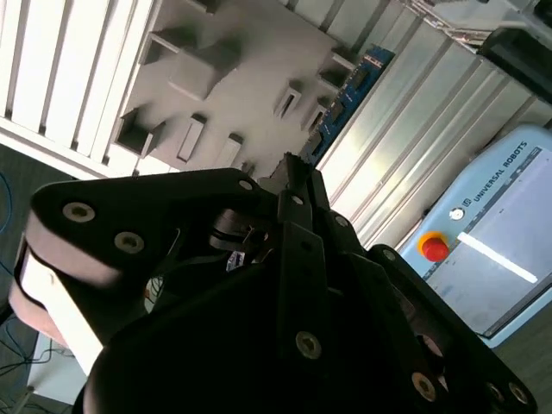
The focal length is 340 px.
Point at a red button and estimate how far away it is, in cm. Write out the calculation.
Pixel: (434, 247)
Opposite edges: (422, 250), (448, 250)
Size in pixels = 448 - 422 = 26 px
Real size ≈ 3.1 cm
Distance from the camera = focal length × real size / size in pixels = 340 × 3.1 / 26 = 40.5 cm
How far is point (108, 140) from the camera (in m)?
0.419
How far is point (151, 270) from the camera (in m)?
0.075
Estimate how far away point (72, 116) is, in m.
0.404
